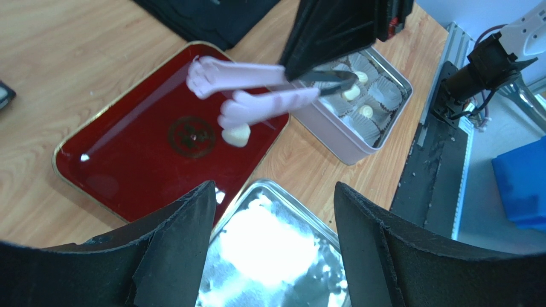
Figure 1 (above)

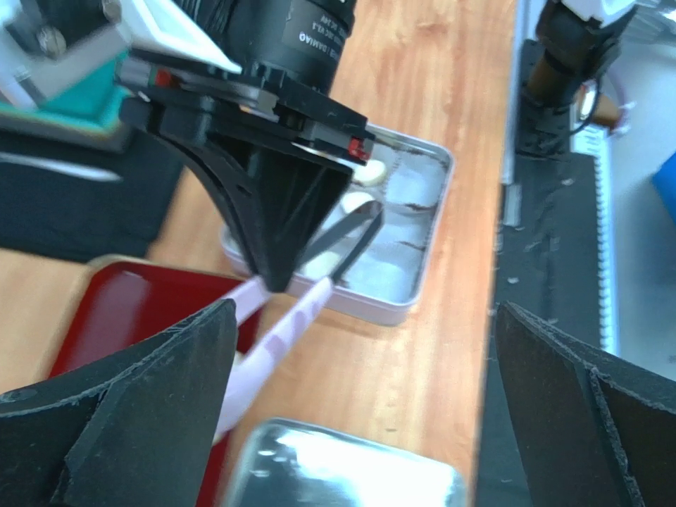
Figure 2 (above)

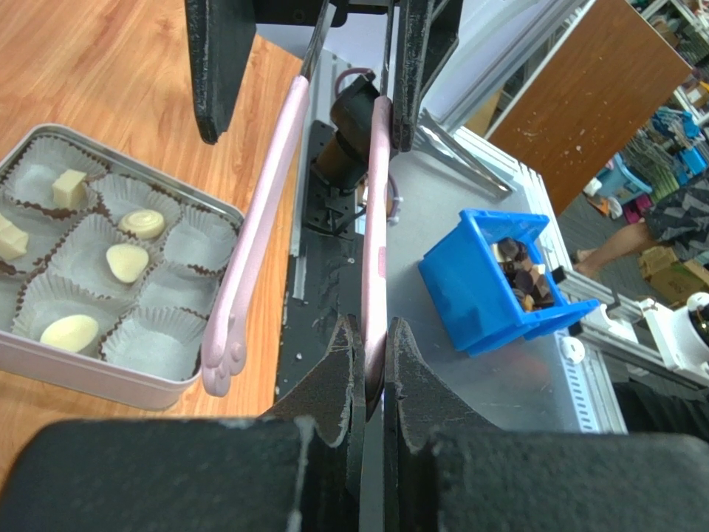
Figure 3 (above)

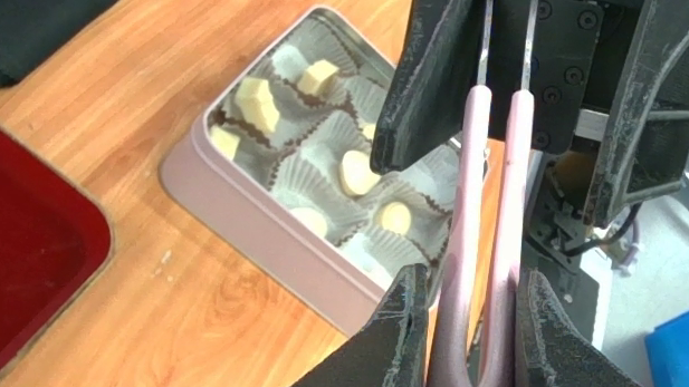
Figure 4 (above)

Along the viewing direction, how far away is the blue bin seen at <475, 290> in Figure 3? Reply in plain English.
564mm, roughly.

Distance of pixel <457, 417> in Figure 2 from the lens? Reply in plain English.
Around 402mm.

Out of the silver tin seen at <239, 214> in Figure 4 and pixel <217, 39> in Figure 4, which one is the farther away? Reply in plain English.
Pixel <217, 39> in Figure 4 sits farther back.

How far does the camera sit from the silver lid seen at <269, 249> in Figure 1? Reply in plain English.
316mm or so.

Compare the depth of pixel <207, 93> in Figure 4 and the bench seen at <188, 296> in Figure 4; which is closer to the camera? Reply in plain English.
It looks like the bench seen at <188, 296> in Figure 4 is nearer.

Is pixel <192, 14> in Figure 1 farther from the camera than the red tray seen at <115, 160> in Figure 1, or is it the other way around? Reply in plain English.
Pixel <192, 14> in Figure 1.

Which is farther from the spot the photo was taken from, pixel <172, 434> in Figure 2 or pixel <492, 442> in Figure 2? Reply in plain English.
Pixel <492, 442> in Figure 2, I'd say.

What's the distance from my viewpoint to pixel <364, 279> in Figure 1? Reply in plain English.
It's roughly 99mm from the lens.

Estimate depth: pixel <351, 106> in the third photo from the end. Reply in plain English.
554mm or so.

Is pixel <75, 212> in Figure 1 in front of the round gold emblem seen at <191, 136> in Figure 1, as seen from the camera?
yes

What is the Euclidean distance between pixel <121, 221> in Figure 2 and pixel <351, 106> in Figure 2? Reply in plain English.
It comes to 286mm.

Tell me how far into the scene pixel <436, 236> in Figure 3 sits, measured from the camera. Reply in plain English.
Looks like 710mm.

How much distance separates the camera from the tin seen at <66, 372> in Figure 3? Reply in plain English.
331mm.

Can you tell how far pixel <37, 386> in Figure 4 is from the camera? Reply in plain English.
Maybe 366mm.

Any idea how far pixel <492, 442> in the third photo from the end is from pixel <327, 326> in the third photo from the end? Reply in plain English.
Estimated: 181mm.

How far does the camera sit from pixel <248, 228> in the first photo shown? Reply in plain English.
I'd say 316mm.

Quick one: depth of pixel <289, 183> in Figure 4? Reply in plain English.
482mm from the camera.

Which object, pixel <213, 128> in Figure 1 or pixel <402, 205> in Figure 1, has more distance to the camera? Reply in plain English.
I'd go with pixel <402, 205> in Figure 1.

